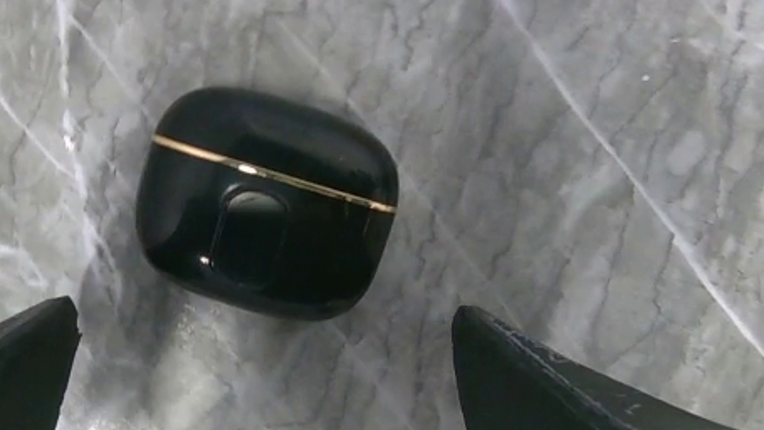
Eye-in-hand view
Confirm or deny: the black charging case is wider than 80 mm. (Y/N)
N.
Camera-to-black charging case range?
129 mm.
